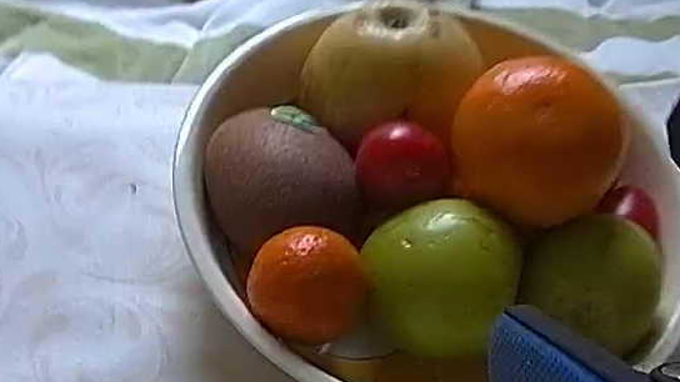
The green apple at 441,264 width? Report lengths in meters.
0.049 meters
